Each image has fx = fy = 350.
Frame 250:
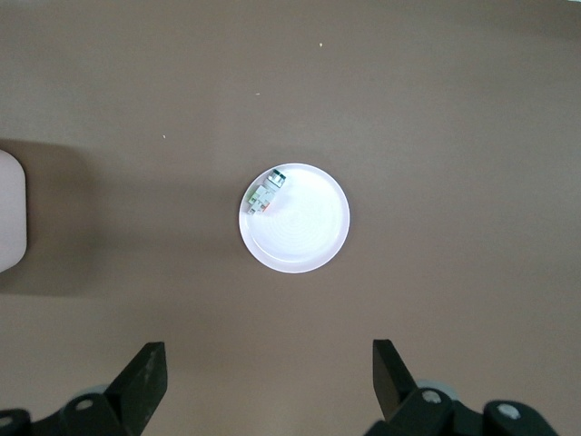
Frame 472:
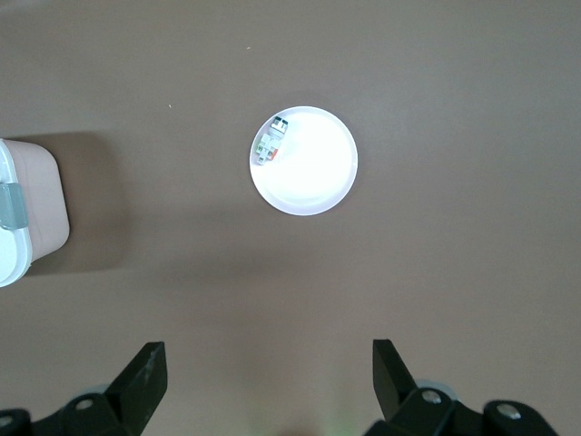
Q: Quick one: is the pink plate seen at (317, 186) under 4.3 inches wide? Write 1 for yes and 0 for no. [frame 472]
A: 0
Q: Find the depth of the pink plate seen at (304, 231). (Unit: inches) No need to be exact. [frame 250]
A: 24
